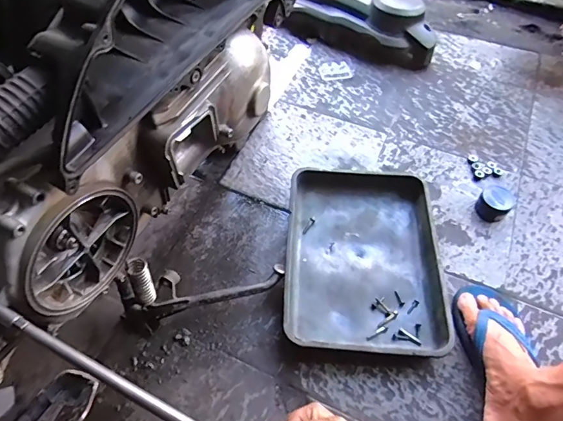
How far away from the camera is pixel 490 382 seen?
593 mm

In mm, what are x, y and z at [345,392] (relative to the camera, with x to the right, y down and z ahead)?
(100, 286, 647)

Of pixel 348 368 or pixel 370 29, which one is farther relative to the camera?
pixel 370 29

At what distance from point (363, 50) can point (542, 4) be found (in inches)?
26.63

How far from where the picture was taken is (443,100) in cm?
99.7

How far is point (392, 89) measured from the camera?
3.347ft

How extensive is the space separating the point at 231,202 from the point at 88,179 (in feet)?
1.55

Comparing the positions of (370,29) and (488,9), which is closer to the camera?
(370,29)

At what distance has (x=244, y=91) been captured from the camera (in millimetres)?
499

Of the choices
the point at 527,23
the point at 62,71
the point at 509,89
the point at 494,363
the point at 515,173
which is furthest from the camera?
the point at 527,23

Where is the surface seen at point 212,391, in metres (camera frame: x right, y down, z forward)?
(-0.109, 0.286, 0.653)

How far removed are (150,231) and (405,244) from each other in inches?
19.69

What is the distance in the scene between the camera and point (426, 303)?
0.71 meters

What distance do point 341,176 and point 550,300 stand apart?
1.410 feet

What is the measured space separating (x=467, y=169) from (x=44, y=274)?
0.81m

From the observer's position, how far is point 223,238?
0.80 meters

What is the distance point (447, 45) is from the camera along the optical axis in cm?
111.5

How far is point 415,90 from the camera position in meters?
1.02

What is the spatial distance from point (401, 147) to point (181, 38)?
24.33 inches

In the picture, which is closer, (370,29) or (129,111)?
(129,111)

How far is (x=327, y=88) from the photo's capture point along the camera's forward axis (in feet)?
3.39

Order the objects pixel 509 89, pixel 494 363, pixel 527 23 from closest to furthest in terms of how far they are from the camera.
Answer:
pixel 494 363 → pixel 509 89 → pixel 527 23

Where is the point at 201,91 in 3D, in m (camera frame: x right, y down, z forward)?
(-0.090, -0.134, 0.448)
